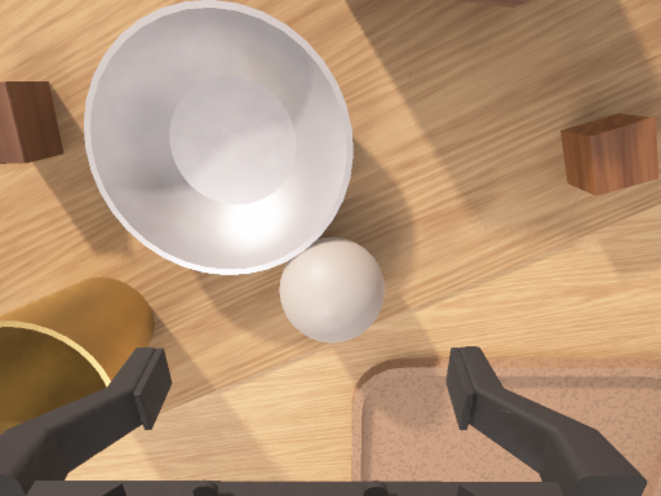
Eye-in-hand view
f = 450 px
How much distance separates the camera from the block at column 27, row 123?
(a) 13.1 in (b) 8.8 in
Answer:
b
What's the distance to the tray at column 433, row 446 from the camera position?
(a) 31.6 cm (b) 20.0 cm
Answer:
a
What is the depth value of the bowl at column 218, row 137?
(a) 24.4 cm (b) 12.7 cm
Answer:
a
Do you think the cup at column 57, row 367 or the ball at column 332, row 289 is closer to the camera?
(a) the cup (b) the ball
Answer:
b
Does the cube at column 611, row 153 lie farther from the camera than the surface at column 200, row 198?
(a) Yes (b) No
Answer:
b
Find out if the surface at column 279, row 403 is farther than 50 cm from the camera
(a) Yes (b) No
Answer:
b
